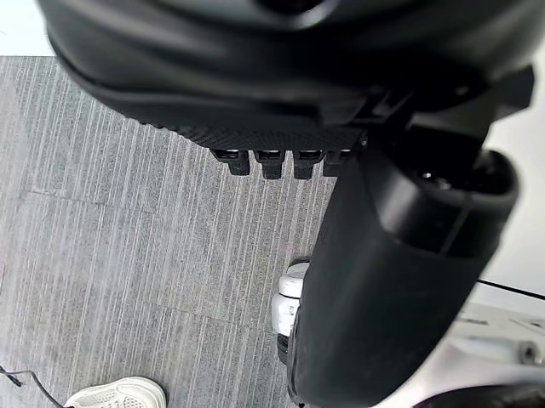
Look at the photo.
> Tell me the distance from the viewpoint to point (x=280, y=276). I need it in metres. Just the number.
0.593
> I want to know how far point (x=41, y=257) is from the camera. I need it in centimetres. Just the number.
68.4
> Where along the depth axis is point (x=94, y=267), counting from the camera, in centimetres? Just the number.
65.3
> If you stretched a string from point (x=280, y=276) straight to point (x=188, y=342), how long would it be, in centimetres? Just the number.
28.0
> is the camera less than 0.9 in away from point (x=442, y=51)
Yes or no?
No.
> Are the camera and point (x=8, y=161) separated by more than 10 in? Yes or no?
Yes.
